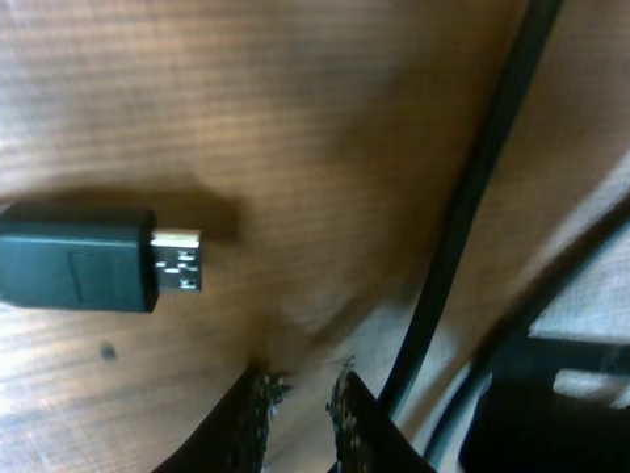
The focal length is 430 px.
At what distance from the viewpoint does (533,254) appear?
0.366ft

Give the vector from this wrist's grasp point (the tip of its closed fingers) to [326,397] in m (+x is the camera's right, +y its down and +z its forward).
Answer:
(0.006, 0.006, 0.011)

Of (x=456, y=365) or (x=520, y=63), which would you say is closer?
(x=520, y=63)

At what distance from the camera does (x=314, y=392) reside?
0.340 feet

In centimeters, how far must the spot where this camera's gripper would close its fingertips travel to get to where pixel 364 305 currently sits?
2.3

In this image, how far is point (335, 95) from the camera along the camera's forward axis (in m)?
0.075

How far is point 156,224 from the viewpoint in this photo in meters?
0.073

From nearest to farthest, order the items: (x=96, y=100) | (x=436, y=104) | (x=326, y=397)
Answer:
(x=96, y=100)
(x=436, y=104)
(x=326, y=397)

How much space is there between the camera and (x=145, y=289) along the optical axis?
0.066 metres

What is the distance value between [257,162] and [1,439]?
7.2 centimetres

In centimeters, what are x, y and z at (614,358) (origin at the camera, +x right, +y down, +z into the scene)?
(7.8, 3.2, 11.1)

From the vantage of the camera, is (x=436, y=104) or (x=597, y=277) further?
(x=597, y=277)

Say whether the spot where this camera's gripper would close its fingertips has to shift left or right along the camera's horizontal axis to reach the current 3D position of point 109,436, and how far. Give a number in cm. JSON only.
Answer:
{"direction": "left", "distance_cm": 4.0}

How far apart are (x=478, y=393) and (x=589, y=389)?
5.0 cm

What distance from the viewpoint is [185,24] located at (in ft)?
0.203

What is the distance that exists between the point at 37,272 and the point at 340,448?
2.48 inches

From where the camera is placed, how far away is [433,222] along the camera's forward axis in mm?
95

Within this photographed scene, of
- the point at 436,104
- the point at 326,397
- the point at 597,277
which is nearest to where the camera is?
the point at 436,104

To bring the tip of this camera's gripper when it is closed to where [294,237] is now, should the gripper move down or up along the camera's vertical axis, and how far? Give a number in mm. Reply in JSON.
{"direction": "up", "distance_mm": 34}

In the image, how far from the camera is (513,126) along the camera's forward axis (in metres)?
0.092

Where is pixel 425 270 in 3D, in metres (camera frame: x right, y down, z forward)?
(0.026, 0.008, 0.100)

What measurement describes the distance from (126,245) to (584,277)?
12.4cm

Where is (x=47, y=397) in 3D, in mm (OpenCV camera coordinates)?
(-51, 30, 79)

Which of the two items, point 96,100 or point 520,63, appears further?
point 520,63

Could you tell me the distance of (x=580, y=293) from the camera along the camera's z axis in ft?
0.416

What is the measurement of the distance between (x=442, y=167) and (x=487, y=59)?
2.2cm
